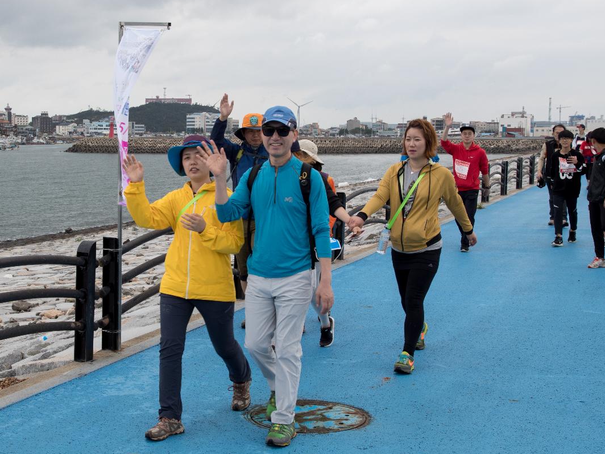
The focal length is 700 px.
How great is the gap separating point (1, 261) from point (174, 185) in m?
50.8

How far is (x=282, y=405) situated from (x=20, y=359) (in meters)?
4.73

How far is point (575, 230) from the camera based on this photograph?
459 inches

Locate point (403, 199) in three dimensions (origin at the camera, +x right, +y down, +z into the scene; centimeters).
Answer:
(79, -21, 550)

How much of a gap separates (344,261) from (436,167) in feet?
15.1

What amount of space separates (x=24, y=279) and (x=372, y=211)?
1223 cm

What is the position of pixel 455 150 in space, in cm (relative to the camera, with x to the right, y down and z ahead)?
(226, -113, 1043)

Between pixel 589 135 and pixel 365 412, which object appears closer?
pixel 365 412

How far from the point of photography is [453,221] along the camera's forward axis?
47.4 feet

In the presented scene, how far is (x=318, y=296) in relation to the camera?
4.08 m

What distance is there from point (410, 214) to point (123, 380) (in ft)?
8.13

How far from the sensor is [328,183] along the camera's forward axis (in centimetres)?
522

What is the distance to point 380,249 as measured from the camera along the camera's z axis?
5977mm

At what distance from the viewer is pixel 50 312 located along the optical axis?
10823 millimetres

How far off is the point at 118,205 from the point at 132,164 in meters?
1.28

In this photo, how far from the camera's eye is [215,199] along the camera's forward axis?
4.11 metres

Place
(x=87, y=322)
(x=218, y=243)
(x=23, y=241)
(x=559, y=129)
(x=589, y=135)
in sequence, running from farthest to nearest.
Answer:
(x=23, y=241), (x=559, y=129), (x=589, y=135), (x=87, y=322), (x=218, y=243)

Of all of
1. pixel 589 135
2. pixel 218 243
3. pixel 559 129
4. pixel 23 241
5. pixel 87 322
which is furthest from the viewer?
pixel 23 241

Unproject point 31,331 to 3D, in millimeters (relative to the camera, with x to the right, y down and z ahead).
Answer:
(-2015, 780, 5195)

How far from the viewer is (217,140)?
599 centimetres

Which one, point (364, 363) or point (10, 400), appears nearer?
point (10, 400)

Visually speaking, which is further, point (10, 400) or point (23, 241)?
point (23, 241)

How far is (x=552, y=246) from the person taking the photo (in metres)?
11.2
